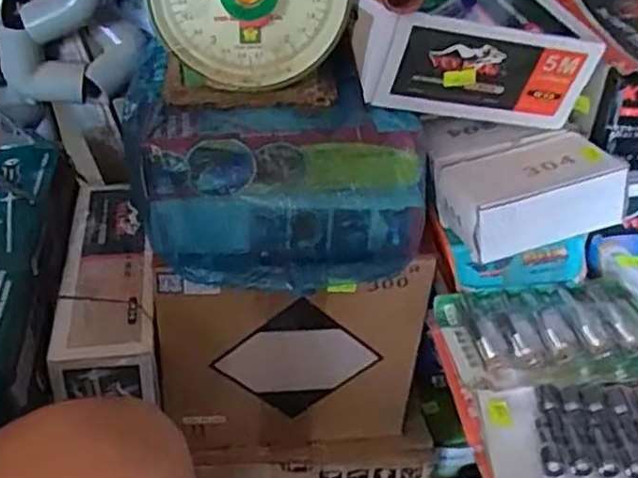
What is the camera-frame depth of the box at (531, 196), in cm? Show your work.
Opposite edges: (441, 221), (626, 164)
True size parallel to the image plane ~ 13.7 cm
Apparent size = sqrt((626 - 441)**2 + (221 - 164)**2) = 194 px
Focal length ~ 700 px
Depth = focal length * true size / apparent size = 700 * 13.7 / 194 = 49.4 cm
